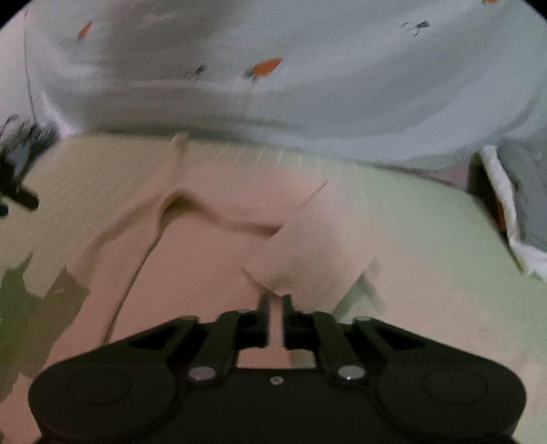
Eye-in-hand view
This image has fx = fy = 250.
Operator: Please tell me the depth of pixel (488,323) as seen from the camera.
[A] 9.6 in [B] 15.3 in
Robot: [A] 9.6 in
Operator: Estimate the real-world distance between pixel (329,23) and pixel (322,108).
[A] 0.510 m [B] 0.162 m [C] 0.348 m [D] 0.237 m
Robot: [B] 0.162 m
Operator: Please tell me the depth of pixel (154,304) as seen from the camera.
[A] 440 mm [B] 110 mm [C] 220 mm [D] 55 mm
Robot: [C] 220 mm
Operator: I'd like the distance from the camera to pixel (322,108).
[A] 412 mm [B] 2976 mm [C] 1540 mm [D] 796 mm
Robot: [A] 412 mm
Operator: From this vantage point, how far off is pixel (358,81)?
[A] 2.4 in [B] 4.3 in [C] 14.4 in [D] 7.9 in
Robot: [C] 14.4 in
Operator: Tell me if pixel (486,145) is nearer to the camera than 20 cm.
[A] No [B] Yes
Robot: [A] No
